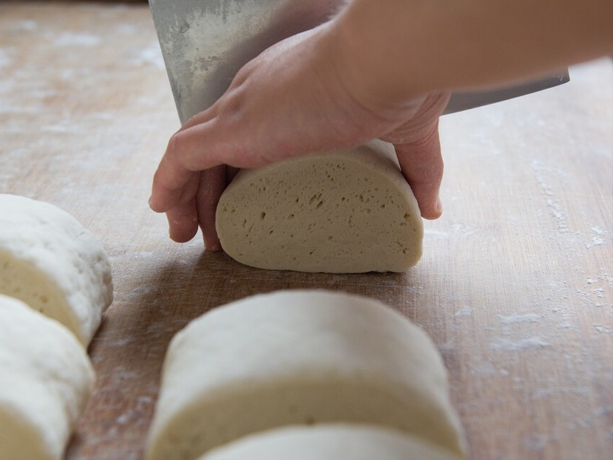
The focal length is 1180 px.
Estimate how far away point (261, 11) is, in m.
0.467
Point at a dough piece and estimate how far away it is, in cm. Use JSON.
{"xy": [323, 214], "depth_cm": 46.9}
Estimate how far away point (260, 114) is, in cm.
42.1
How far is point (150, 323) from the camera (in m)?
0.449
